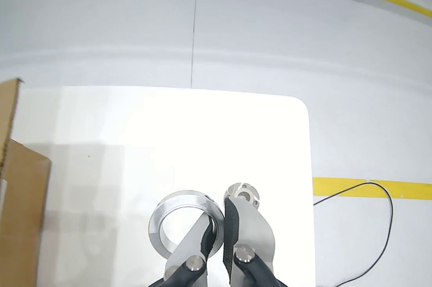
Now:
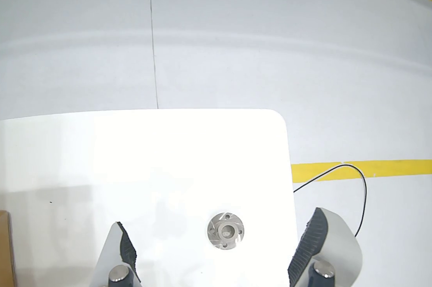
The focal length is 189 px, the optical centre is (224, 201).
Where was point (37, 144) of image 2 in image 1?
[86, 107]
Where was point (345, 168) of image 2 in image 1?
[370, 186]
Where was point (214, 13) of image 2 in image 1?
[248, 36]
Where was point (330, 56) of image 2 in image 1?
[357, 78]
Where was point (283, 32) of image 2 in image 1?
[312, 54]
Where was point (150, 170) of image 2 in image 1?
[177, 139]
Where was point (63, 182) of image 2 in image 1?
[102, 141]
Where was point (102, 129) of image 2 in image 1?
[141, 101]
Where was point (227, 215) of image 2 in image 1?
[244, 185]
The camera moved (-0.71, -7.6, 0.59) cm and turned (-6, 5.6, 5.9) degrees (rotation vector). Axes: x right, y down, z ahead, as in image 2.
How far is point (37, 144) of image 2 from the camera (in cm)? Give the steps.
In image 1: (86, 107)
Lens distortion: too large to triangulate
Estimated depth ≈ 24.9 cm
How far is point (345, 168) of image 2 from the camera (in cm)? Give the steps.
In image 1: (370, 186)
Lens distortion: too large to triangulate
Estimated depth ≈ 99.8 cm
